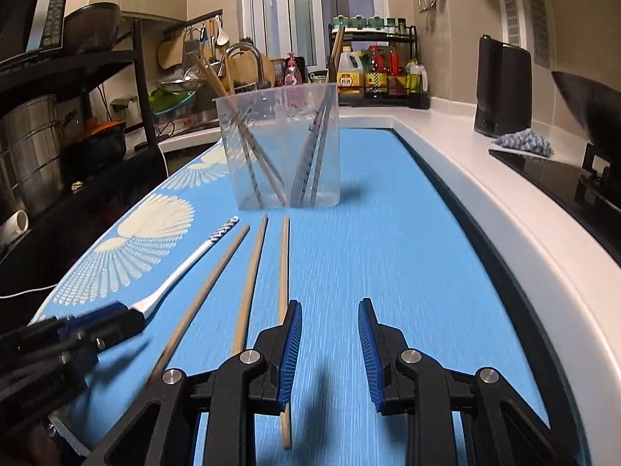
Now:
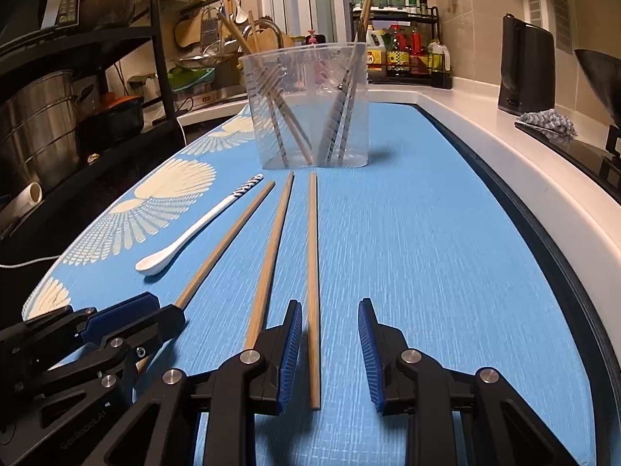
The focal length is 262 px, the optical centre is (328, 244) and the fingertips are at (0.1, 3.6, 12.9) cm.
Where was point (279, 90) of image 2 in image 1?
[252, 133]
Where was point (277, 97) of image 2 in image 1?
[251, 139]
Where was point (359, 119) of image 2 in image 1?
[331, 157]
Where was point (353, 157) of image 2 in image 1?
[326, 195]
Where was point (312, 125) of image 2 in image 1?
[285, 166]
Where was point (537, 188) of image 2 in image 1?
[502, 227]
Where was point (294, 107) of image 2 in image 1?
[266, 149]
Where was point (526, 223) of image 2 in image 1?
[494, 259]
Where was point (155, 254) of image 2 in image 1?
[140, 301]
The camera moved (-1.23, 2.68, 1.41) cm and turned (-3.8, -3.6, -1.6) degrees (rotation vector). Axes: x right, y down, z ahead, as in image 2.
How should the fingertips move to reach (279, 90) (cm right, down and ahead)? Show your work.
Same point in image 1: (252, 133)
Lens distortion: too large to triangulate
Estimated depth ≈ 27.0 cm
Right of the camera ≈ -5.8 cm
Down from the camera ≈ -18.3 cm
From the fingertips = (right, down, depth) - fingertips = (-5.8, -18.3, 27.0) - (0.1, 3.6, 12.9) = (-5.9, -21.9, 14.1) cm
Would closing now pinch that exact spot? no
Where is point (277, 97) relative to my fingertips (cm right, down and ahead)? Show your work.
Same point in image 1: (251, 139)
Lens distortion: too large to triangulate
Estimated depth ≈ 27.6 cm
Right of the camera ≈ -6.1 cm
Down from the camera ≈ -17.8 cm
From the fingertips = (right, down, depth) - fingertips = (-6.1, -17.8, 27.6) - (0.1, 3.6, 12.9) = (-6.2, -21.4, 14.7) cm
Would closing now pinch that exact spot? no
